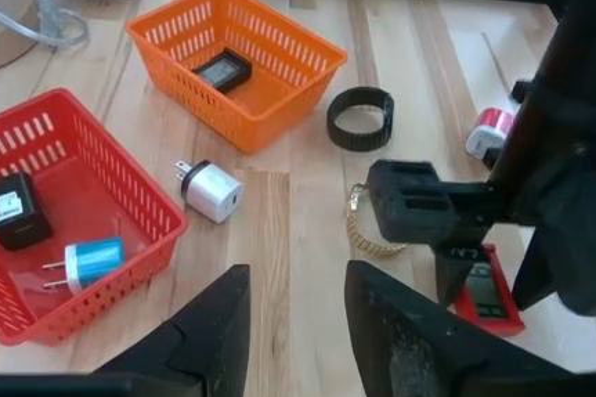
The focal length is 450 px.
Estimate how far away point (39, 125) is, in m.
0.32
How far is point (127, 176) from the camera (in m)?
0.29
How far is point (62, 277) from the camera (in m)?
0.29
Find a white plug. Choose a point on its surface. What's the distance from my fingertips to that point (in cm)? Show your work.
Where the fingertips would meet: at (303, 280), depth ≈ 11.0 cm
White plug: at (210, 194), depth ≈ 30.8 cm
Forward = object depth − fingertip depth = 30.8 − 11.0 = 19.8 cm
Right of the fingertips ≈ -4.5 cm
Down from the fingertips ≈ -2.4 cm
Total distance = √(forward² + right² + down²) = √(19.8² + (-4.5)² + (-2.4)²) = 20.4 cm
